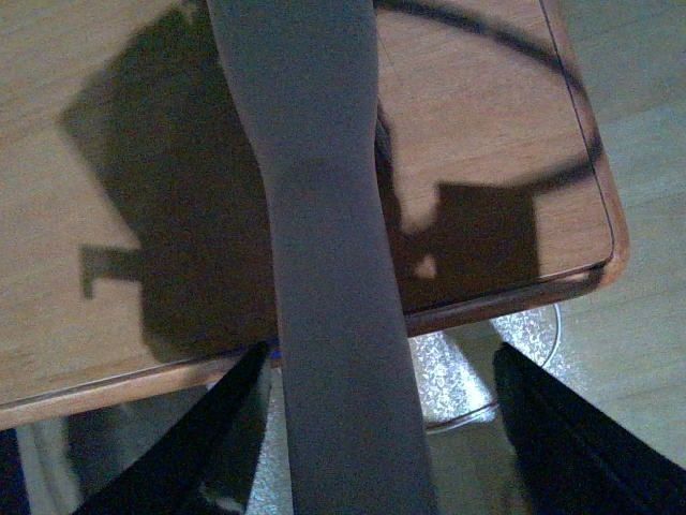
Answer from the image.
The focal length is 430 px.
### How far away from the viewer does the shiny lined bin at (472,366) sit? Report lengths in centimeters. Number only.
62.2

### What's the depth to the long pale grey handle at (323,269)? Report lengths in centimeters. Number only.
7.8

### Quick one: depth of the point at (206,200)? Report lengths in centimeters. Number only.
15.4

